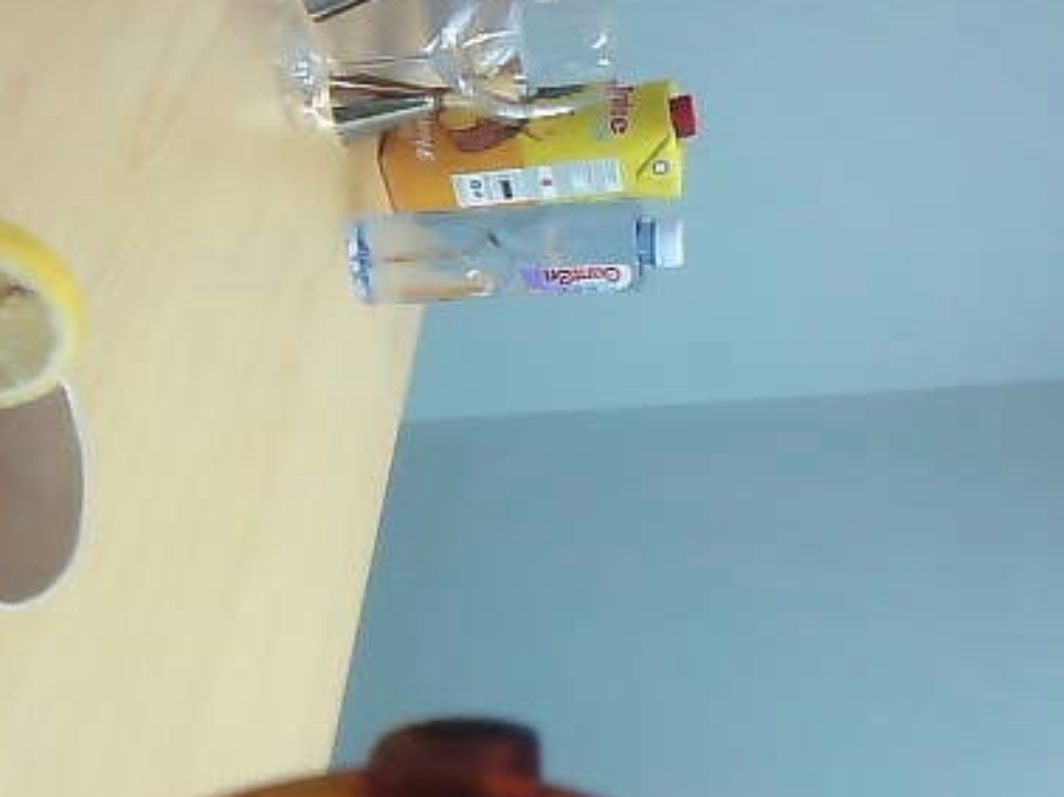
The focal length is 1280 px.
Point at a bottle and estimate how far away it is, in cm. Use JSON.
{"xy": [555, 249], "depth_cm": 90.3}
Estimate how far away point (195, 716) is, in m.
0.637
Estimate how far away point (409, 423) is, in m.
2.765
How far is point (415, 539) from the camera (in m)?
2.554
